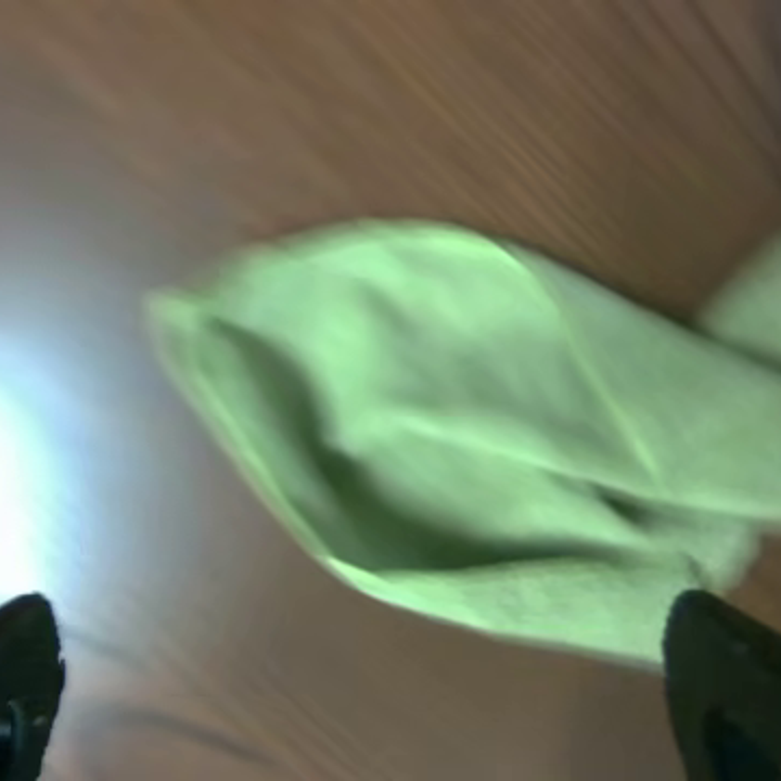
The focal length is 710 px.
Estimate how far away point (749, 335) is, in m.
0.33
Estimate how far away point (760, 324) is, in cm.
32.7
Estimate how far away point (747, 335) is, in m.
0.33
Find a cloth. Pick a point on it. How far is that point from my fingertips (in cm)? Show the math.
Where the fingertips would meet: pixel (350, 646), depth ≈ 9.5 cm
Cloth: pixel (528, 452), depth ≈ 32.9 cm
Forward = object depth - fingertip depth = 32.9 - 9.5 = 23.4 cm
Right of the fingertips ≈ 8.3 cm
Down from the fingertips ≈ -0.5 cm
Straight-line distance = sqrt(forward^2 + right^2 + down^2) = sqrt(23.4^2 + 8.3^2 + (-0.5)^2) = 24.8 cm
